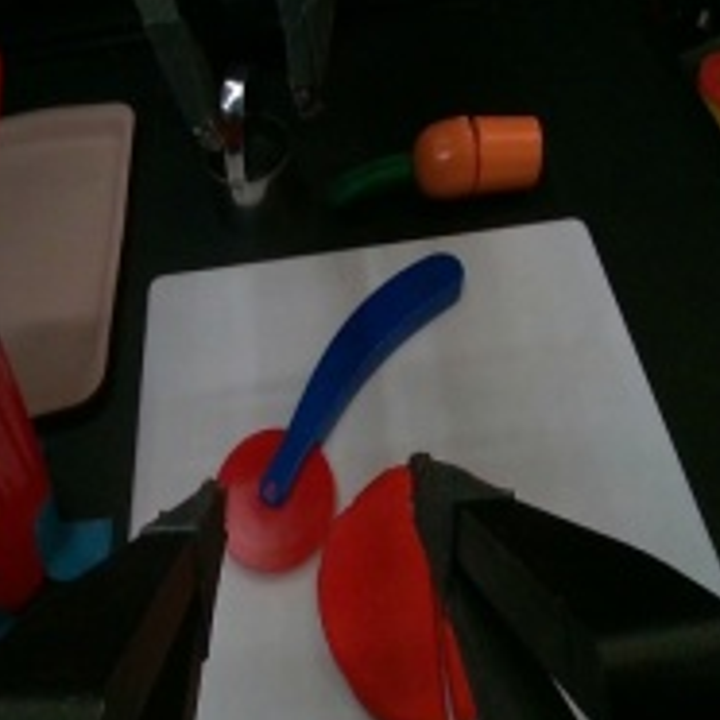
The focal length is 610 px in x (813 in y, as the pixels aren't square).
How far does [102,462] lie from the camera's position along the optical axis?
1.014 ft

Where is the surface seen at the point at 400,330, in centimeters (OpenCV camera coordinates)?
(2.2, -1.2, 34.2)

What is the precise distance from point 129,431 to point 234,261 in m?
0.108

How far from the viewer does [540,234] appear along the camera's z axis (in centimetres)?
39.4

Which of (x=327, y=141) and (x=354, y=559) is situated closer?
(x=354, y=559)

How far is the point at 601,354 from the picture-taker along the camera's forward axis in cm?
34.9

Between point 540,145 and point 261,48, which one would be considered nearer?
point 540,145

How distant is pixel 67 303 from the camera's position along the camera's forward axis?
361 millimetres

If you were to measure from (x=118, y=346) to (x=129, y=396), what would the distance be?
3.1 centimetres

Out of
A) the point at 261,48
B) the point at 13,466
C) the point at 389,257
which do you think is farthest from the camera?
the point at 261,48

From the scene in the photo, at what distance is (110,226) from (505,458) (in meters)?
0.273

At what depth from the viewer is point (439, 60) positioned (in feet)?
1.601

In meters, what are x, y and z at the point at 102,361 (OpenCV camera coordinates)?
(-0.145, 0.001, 0.331)

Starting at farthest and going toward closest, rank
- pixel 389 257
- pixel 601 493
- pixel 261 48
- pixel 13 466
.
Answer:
pixel 261 48 → pixel 389 257 → pixel 601 493 → pixel 13 466

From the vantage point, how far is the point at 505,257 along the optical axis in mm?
384

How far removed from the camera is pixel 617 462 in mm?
316

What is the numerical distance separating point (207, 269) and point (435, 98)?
20.2 centimetres

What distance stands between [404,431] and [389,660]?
0.096 m

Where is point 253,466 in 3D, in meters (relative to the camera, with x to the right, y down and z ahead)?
(-0.053, 0.040, 0.297)

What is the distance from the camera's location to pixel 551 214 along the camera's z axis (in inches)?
15.93

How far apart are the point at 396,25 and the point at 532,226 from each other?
0.655ft

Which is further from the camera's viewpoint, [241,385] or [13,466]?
[241,385]

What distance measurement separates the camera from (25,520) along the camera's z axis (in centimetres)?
24.9
